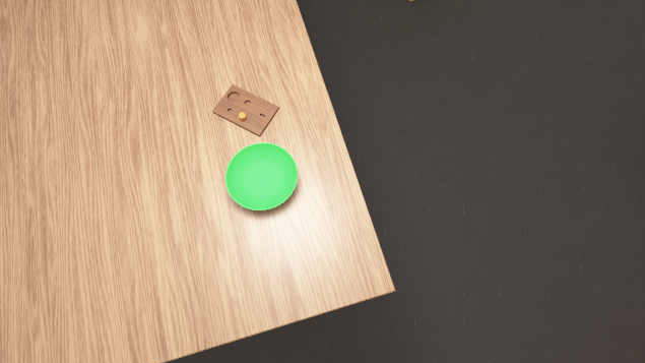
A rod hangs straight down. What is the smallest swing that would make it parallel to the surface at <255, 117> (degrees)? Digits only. 89
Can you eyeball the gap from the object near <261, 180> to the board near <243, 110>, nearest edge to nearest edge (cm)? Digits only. 4
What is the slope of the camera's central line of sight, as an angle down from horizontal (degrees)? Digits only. 70
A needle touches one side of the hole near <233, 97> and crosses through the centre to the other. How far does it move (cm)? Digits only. 3
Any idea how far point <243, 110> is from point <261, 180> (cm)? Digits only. 20
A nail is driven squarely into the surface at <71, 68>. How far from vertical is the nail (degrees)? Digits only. 0
